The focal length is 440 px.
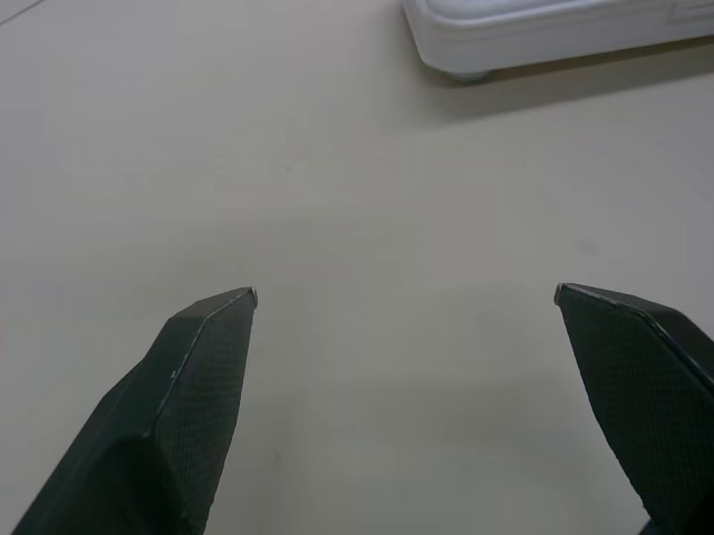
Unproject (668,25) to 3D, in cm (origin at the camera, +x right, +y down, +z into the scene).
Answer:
(11.2, -8.8, 15.5)

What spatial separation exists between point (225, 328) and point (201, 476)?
2.5 centimetres

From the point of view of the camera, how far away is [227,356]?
0.081 metres

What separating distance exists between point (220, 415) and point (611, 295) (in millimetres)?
77

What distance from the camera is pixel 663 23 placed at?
0.507 ft

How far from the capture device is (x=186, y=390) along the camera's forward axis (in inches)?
2.50

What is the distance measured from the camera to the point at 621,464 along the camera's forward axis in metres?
0.078

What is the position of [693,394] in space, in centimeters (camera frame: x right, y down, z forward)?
(4.7, 1.7, 6.0)

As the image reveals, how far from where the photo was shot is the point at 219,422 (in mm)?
75

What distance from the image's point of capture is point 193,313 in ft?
0.247

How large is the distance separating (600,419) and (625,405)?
0.010 meters

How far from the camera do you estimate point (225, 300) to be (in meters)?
0.087

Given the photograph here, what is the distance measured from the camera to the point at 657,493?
0.223 ft

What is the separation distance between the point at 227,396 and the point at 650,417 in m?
0.071

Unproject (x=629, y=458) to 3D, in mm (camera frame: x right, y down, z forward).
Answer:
(47, 33, 75)

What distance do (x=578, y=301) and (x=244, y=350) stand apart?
71 millimetres

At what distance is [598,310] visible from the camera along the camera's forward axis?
0.277ft
